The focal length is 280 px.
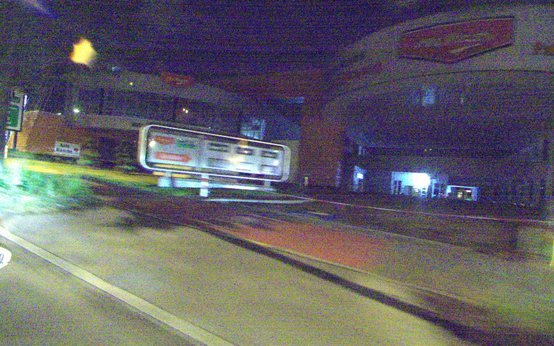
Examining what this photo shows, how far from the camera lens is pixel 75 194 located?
854 centimetres

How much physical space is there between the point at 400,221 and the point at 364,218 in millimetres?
1448

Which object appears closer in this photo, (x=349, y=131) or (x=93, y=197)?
(x=93, y=197)

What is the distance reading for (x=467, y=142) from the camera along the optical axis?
4942cm

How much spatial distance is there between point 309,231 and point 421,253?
2.65 meters

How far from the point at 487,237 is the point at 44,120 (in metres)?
44.5

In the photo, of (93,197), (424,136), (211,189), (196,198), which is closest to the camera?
(93,197)

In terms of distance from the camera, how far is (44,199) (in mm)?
7322

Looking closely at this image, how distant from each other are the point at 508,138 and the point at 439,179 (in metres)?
26.0

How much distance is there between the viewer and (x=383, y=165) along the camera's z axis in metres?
52.2

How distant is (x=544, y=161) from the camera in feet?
138

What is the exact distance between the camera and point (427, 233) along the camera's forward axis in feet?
29.7

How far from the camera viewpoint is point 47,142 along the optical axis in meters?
34.8

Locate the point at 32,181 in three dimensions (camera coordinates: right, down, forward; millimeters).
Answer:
(-7911, 23, 9170)

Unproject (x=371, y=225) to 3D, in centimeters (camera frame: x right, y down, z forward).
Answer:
(311, 143, 952)

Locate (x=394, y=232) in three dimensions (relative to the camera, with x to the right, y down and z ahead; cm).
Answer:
(351, 151, 861)

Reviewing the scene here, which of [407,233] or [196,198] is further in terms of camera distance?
[196,198]

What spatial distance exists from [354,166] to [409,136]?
1156 centimetres

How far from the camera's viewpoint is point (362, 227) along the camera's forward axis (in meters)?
8.97

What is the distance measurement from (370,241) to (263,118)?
128 ft

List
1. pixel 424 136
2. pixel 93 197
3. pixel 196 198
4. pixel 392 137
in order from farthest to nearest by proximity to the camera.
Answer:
1. pixel 392 137
2. pixel 424 136
3. pixel 196 198
4. pixel 93 197

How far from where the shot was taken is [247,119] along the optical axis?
4909 centimetres
